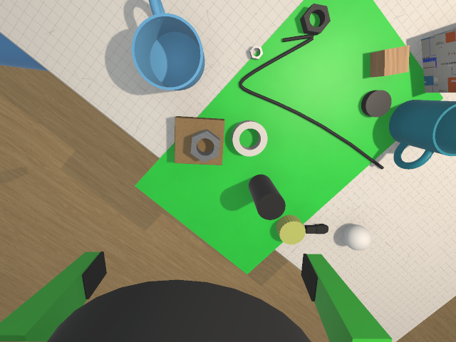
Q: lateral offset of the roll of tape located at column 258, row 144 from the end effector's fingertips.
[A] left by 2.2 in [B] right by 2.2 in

[B]

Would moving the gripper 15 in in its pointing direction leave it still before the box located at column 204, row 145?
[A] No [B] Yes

[A]

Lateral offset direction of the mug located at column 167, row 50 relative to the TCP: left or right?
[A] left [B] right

[A]

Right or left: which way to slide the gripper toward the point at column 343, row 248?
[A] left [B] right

[B]

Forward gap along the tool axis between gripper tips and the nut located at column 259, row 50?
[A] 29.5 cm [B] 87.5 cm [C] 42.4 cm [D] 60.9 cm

[A]

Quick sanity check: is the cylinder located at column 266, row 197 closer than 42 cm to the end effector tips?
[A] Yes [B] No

[A]

